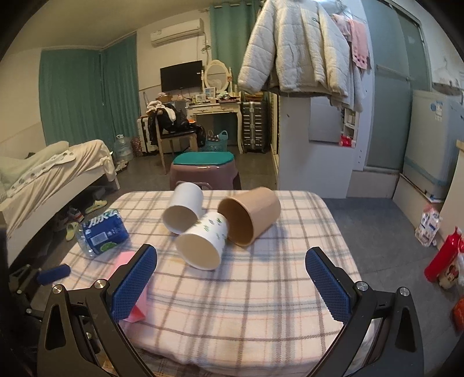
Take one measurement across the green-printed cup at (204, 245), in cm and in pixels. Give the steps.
Physical size ~ 9.2 cm
Edges: (185, 262), (228, 226)
Apparent size = sqrt((228 - 185)**2 + (262 - 226)**2) = 56 px
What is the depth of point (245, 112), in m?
2.146
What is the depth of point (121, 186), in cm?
175.7
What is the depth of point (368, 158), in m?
1.144
